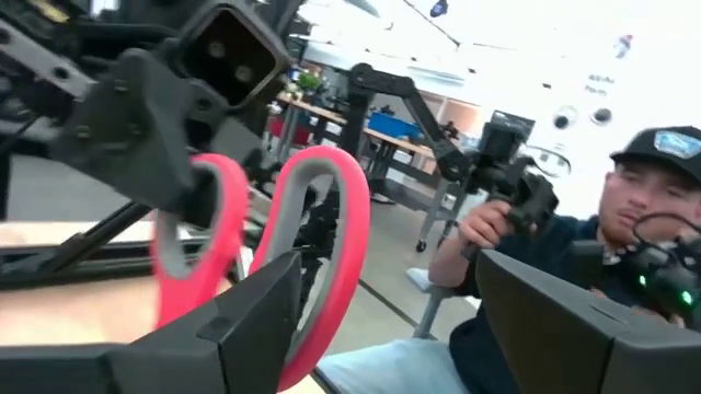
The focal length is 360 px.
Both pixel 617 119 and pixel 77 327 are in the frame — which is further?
pixel 617 119

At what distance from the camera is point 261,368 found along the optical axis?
2.94 inches

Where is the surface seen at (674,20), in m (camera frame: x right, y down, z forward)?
(3.074, -1.727, 3.375)

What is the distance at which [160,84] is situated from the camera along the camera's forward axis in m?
0.146

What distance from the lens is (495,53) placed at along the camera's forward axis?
4.393 m

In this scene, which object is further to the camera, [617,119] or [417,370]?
[617,119]

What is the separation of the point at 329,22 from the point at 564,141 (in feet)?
11.492

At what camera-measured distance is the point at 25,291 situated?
1.263 ft

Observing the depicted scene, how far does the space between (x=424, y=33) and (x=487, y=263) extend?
5.348m

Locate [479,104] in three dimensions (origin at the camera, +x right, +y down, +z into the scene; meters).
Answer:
(1.582, -1.206, 4.447)

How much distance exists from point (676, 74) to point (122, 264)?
184.22 inches

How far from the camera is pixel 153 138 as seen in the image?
0.128 meters

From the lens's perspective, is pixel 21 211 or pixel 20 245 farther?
pixel 21 211

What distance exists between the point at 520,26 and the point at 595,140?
163.2cm

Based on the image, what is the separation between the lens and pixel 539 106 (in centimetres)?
405.0

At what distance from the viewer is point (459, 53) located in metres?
4.648

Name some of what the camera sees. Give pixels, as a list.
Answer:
- red-handled scissors [328, 241]

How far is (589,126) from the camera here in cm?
373.3
